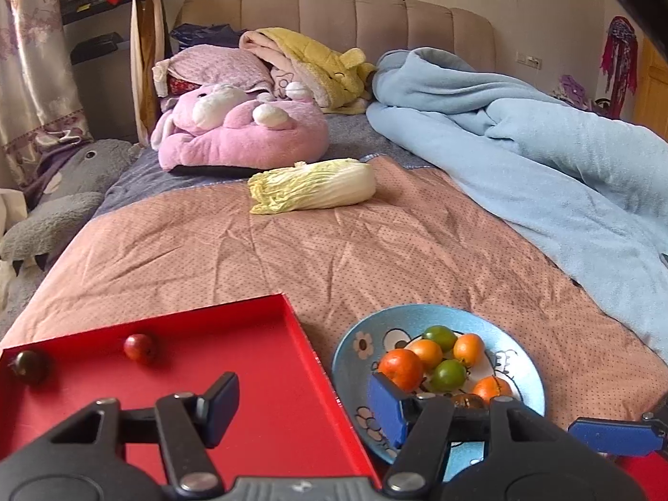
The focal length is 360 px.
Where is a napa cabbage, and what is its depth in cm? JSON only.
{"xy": [313, 186], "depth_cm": 54.9}
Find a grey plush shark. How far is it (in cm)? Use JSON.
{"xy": [46, 220], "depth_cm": 74.6}
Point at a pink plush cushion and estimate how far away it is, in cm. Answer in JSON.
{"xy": [241, 129], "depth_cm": 62.6}
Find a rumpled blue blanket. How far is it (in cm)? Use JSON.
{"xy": [537, 158], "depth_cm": 52.6}
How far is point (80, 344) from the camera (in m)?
0.319
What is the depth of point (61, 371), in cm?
30.9
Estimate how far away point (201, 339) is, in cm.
35.5
